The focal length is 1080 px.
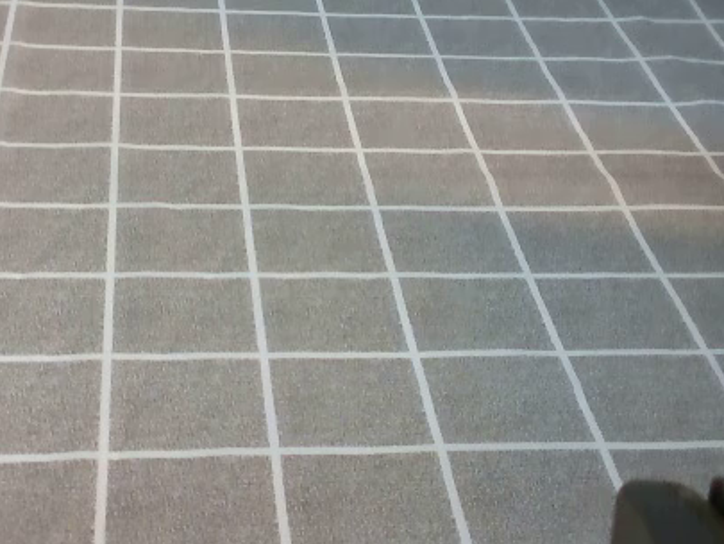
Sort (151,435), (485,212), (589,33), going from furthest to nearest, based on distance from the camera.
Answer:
(589,33), (485,212), (151,435)

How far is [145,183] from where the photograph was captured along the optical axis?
1.359 ft

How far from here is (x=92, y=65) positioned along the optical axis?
478 millimetres

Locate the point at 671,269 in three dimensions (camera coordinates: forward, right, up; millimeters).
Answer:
(413, 114, 1)

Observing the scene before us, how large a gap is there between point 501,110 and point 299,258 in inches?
5.84

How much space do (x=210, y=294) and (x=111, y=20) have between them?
205 mm

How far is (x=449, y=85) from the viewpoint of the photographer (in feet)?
1.652

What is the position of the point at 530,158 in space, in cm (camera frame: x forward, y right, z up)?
(46.2, 7.0, 4.8)

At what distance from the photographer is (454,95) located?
0.497 meters

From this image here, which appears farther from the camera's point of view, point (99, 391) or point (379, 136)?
point (379, 136)

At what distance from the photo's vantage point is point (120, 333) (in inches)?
13.67

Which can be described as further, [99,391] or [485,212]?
[485,212]

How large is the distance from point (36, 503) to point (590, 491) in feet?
0.521

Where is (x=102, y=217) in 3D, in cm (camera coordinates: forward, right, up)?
(39.4, -9.6, 2.0)

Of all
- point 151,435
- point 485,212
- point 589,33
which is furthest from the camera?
point 589,33

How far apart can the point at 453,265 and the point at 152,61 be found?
0.182 meters

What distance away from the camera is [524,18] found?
0.566m

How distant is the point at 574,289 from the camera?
39.6 centimetres

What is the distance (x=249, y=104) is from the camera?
0.470 metres

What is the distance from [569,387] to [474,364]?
3.1 centimetres

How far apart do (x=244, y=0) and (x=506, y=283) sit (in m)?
0.236

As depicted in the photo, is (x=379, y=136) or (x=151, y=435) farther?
(x=379, y=136)

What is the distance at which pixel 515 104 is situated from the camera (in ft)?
1.627
